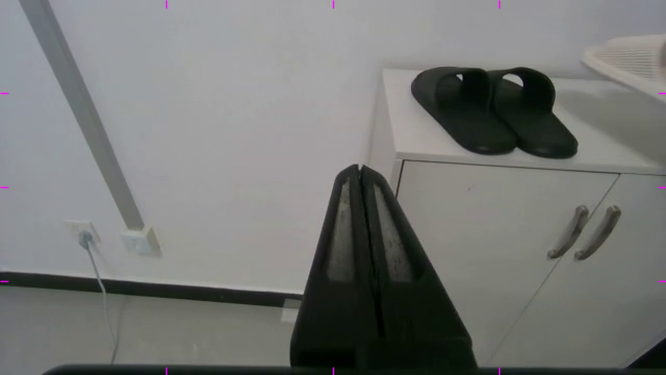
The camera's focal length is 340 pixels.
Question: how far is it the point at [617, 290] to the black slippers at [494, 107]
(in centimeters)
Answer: Close to 32.0 centimeters.

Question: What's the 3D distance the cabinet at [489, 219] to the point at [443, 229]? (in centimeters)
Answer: Close to 5.1 centimeters.

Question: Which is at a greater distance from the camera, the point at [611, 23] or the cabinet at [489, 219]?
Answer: The point at [611, 23] is further.

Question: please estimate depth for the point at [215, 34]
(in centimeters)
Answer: I'd say 50.4 centimeters.

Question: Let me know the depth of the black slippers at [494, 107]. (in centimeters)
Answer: Close to 38.8 centimeters.

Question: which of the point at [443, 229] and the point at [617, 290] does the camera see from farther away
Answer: It would be the point at [617, 290].

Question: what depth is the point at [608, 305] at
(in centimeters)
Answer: The camera is 48.2 centimeters from the point at [608, 305].

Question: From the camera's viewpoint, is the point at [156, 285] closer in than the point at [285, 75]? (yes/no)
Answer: No

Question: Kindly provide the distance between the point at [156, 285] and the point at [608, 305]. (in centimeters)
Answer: Looks like 96.3 centimeters.

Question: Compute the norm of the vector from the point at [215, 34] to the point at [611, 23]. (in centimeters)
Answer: 58.8 centimeters or so.

